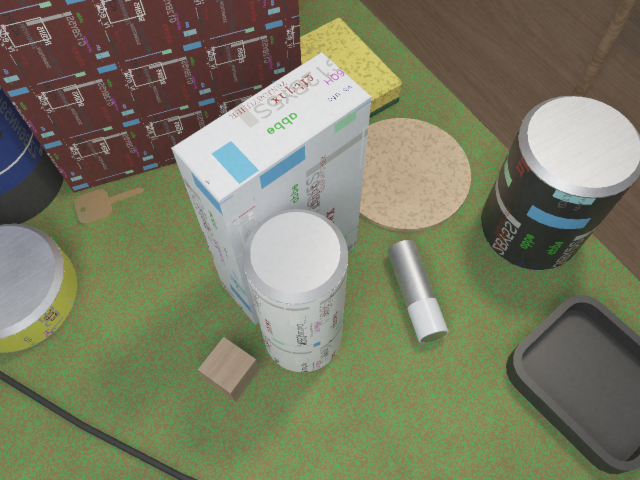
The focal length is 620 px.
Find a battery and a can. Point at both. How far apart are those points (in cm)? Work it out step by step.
Battery: pixel (417, 291), depth ≈ 42.3 cm
Can: pixel (298, 286), depth ≈ 30.2 cm
Offset across the image ≈ 7.8 cm
Depth offset = 42.3 − 30.2 = 12.1 cm
Total distance = √(offset across the image² + depth offset²) = √(7.8² + 12.1²) = 14.4 cm
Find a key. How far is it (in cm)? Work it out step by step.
Pixel: (100, 204)
Opposite edges: (76, 212), (143, 190)
Apparent size = √((143 − 76)² + (212 − 190)²) = 71 px
Physical size ≈ 5.2 cm
Depth = focal length × physical size / apparent size = 620 × 5.2 / 71 = 45.4 cm
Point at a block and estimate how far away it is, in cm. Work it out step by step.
Pixel: (229, 369)
Opposite edges: (210, 354), (249, 383)
Apparent size = √((249 − 210)² + (383 − 354)²) = 49 px
Physical size ≈ 3.3 cm
Depth = focal length × physical size / apparent size = 620 × 3.3 / 49 = 41.8 cm
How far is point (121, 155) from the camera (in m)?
0.465
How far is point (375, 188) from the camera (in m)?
0.479
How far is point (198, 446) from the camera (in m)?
0.397
